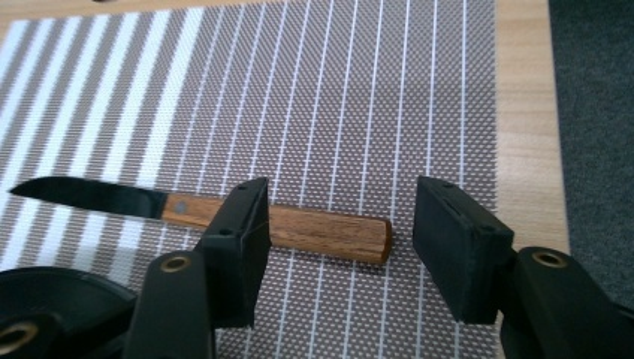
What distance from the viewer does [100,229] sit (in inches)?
6.25

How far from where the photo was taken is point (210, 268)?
0.07 m

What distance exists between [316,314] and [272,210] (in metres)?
0.04

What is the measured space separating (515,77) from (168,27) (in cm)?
18.5

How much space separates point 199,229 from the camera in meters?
0.14

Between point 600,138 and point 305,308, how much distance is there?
1.01m

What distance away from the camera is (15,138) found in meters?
0.19

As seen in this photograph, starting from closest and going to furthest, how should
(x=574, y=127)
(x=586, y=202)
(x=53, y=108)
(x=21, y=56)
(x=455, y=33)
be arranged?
(x=455, y=33)
(x=53, y=108)
(x=21, y=56)
(x=586, y=202)
(x=574, y=127)

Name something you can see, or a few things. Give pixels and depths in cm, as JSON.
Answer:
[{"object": "knife", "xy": [199, 210], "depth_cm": 13.9}, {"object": "striped placemat", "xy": [358, 90], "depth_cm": 15.0}]

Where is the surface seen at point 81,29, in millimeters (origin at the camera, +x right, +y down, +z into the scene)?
(-151, -97, 208)

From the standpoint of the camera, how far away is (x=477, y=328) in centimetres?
11.3

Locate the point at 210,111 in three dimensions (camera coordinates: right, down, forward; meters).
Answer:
(-0.054, -0.035, 0.165)

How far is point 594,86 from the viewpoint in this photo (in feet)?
2.80

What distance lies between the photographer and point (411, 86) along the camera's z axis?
145 mm

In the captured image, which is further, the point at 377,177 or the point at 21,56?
the point at 21,56

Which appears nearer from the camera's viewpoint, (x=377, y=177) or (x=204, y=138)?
(x=377, y=177)

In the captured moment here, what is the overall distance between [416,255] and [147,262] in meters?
0.12

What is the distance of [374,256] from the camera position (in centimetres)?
11.7
